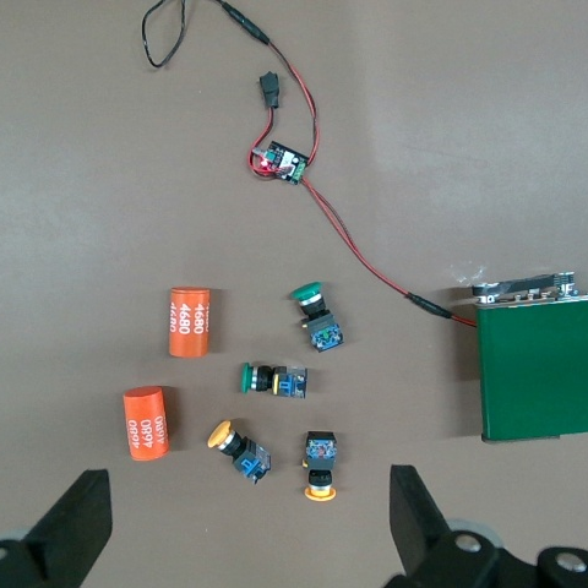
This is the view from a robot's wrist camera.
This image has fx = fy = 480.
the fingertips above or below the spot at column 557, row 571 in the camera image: above
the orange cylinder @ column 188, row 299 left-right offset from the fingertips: left 10.1 cm
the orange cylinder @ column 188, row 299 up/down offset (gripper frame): up 2.8 cm
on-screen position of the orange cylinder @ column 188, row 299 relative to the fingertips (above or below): above
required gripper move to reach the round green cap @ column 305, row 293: right 3.6 cm, up 3.5 cm and forward 39.6 cm
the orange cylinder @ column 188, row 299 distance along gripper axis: 39.1 cm
